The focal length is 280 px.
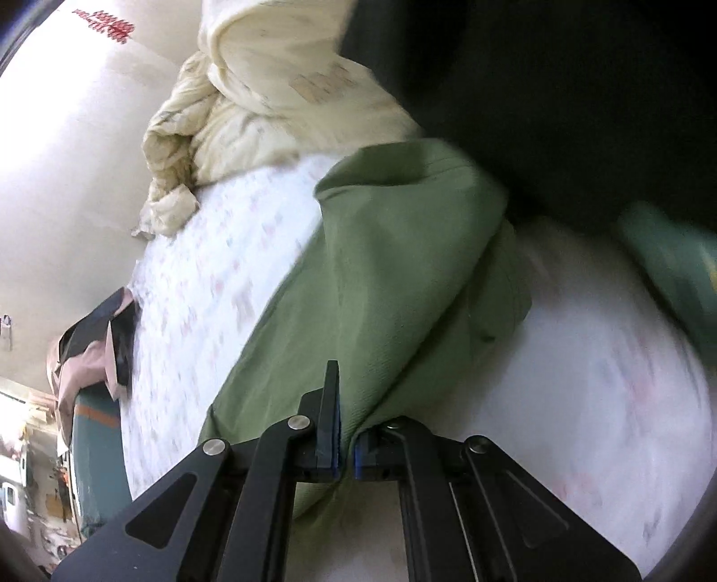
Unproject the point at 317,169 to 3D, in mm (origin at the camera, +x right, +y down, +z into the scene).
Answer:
(-35, -151, 299)

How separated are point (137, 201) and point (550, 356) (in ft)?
5.29

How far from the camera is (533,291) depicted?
12.6cm

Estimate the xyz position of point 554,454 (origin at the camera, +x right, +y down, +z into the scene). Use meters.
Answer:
(0.102, 0.077, 0.090)

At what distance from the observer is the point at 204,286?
0.40 metres

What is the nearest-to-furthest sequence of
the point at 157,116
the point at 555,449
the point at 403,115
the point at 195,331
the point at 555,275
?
the point at 555,449, the point at 555,275, the point at 403,115, the point at 195,331, the point at 157,116

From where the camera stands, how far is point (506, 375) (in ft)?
0.40

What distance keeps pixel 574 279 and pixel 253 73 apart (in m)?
0.36

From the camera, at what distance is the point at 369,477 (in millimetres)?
63

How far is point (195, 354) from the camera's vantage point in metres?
0.36

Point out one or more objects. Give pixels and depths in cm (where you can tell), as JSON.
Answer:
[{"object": "dark mass", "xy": [559, 90]}, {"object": "pants", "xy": [381, 291]}, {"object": "crumpled cream comforter", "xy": [251, 103]}, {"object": "white floral sheet", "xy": [201, 278], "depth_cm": 42.3}]

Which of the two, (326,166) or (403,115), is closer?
(403,115)

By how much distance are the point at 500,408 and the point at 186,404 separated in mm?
405

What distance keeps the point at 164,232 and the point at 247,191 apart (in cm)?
49.0

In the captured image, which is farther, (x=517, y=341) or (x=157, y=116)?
(x=157, y=116)

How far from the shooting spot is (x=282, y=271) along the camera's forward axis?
0.27 meters

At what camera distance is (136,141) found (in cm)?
92.7

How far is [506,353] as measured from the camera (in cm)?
12.7
